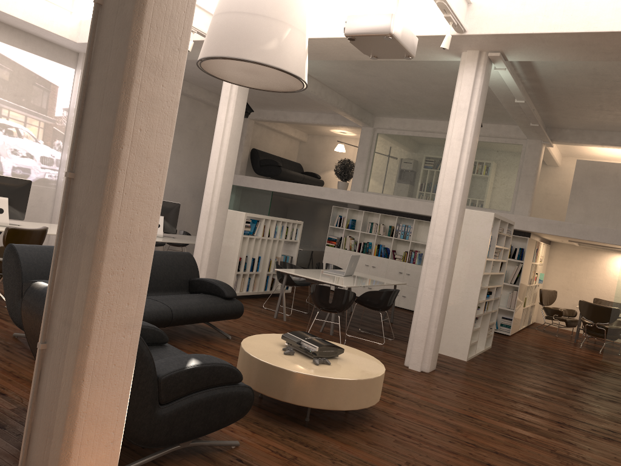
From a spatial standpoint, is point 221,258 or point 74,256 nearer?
point 74,256

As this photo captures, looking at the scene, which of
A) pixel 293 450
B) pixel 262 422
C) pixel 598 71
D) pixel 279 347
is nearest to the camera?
pixel 293 450

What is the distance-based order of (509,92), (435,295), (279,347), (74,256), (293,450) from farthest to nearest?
1. (509,92)
2. (435,295)
3. (279,347)
4. (293,450)
5. (74,256)

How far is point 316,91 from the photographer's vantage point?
13062 millimetres

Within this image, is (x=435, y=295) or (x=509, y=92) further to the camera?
(x=509, y=92)

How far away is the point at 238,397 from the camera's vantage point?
4439mm

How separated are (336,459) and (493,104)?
9895 mm

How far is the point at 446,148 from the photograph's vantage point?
8.39 m

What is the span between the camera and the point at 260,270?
1221 centimetres

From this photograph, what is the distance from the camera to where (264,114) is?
18130mm

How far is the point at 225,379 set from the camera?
4.33 m

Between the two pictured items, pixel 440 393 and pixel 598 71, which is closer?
pixel 440 393

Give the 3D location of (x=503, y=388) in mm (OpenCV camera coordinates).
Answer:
(2937, 2373, 8204)

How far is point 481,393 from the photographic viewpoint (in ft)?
25.3

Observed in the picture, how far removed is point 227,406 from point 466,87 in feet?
20.1

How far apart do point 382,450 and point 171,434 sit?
213 centimetres

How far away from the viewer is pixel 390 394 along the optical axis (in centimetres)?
690

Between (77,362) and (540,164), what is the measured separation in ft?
43.8

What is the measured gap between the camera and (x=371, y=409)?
20.3 feet

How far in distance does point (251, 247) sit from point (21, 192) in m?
4.58

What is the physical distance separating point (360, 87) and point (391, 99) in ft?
3.53

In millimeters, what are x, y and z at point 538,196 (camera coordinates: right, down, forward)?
(7343, -1180, 17297)

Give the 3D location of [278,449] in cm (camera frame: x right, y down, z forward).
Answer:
(-29, 191, 474)
